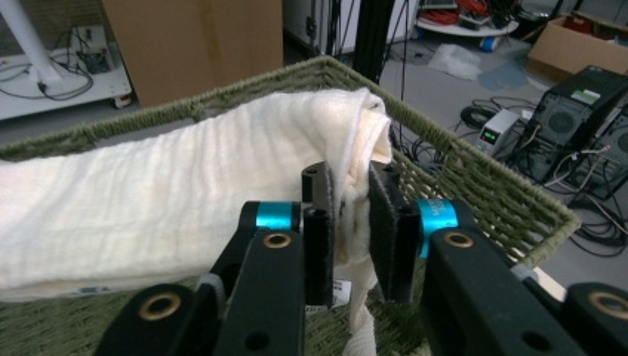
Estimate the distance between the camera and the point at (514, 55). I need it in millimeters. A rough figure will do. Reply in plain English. Estimated at 2275mm.
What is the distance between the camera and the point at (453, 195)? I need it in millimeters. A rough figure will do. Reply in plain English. About 253mm from the camera.
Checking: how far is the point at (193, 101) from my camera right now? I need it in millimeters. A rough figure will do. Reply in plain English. Looks like 270mm.
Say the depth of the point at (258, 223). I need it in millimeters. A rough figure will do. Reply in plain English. About 78mm.
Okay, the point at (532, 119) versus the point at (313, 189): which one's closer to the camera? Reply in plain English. The point at (313, 189) sits closer.
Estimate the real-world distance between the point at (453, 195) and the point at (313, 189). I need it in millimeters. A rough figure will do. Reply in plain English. Close to 198mm.
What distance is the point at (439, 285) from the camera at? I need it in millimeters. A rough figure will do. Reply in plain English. It's about 66mm away.
